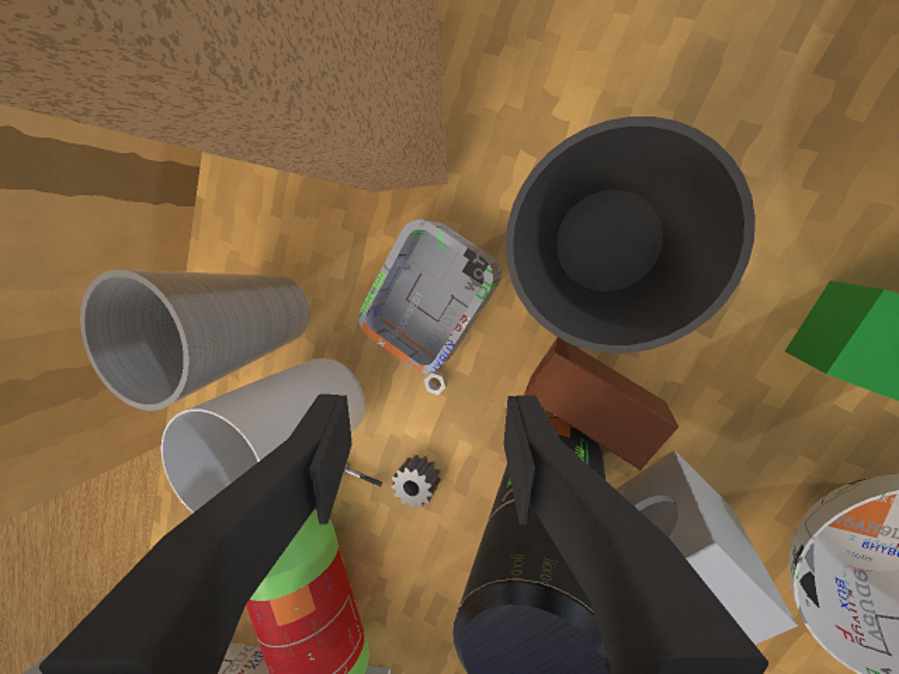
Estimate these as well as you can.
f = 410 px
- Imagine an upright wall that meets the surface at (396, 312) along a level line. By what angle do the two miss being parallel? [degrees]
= 90
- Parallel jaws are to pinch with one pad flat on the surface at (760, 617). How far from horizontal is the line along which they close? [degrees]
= 90
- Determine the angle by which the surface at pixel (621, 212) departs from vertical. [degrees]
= 90
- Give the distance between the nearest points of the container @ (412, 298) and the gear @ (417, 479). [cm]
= 7
